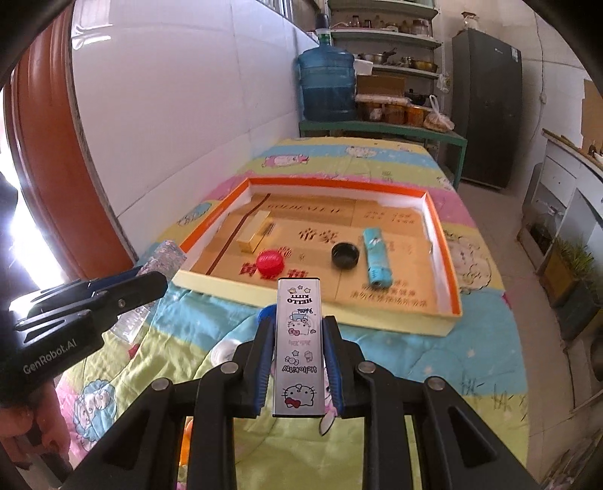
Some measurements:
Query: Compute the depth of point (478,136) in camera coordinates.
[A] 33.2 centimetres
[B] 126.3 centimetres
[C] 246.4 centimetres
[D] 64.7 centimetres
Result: [B]
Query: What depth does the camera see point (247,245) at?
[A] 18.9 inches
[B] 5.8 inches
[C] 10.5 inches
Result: [C]
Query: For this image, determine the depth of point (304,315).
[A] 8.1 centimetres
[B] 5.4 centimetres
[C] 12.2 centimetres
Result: [C]
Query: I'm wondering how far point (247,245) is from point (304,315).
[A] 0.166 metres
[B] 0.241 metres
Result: [A]
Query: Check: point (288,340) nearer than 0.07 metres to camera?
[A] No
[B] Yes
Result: [A]
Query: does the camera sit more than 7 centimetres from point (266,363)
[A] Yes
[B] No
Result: [A]
